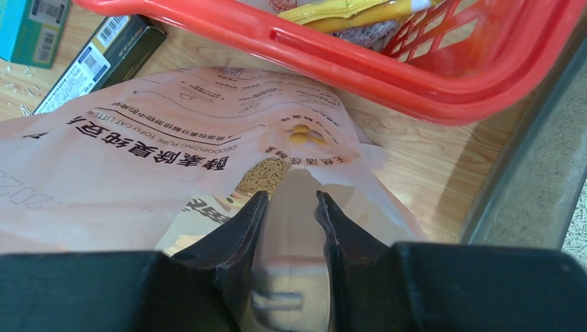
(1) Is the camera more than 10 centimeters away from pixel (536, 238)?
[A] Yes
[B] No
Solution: [A] Yes
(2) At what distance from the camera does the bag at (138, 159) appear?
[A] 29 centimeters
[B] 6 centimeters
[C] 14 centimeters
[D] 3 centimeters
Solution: [C] 14 centimeters
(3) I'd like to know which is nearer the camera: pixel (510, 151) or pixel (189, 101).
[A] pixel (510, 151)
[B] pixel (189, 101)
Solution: [B] pixel (189, 101)
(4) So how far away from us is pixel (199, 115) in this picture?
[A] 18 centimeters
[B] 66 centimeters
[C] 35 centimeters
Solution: [A] 18 centimeters
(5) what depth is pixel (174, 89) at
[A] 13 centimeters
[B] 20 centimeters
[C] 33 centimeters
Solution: [B] 20 centimeters
